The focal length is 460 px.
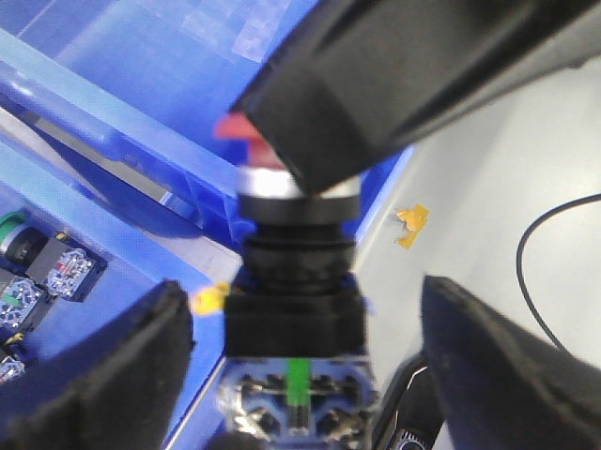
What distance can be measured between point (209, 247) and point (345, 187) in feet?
0.878

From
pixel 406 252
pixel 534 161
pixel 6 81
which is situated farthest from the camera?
pixel 534 161

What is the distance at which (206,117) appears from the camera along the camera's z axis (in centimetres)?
42.1

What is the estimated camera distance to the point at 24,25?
1.370ft

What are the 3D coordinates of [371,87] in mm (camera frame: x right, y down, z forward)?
(12, -20, 80)

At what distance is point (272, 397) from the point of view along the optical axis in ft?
0.350

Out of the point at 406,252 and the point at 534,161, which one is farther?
the point at 534,161

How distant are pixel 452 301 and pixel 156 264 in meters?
0.154

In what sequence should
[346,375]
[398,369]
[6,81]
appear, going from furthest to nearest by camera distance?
[398,369]
[6,81]
[346,375]

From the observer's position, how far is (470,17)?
7.9 cm

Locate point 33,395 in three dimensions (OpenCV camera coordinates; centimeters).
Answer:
(-3.8, 2.7, 6.6)

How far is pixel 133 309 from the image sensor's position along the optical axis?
95 millimetres

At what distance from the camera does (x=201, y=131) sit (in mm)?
415

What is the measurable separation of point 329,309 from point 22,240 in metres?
0.317

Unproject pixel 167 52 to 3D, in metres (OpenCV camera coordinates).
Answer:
(-0.126, -0.143, 0.436)

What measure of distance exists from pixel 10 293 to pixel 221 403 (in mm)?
287

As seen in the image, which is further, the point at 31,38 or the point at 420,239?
the point at 420,239

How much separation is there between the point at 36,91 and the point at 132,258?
4.48 inches

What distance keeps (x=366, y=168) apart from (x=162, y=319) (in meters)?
0.051

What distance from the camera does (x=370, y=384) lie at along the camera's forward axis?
110 millimetres

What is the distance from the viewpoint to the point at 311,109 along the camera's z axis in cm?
8.2

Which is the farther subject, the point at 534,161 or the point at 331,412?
the point at 534,161

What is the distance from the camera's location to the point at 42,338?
0.348 meters
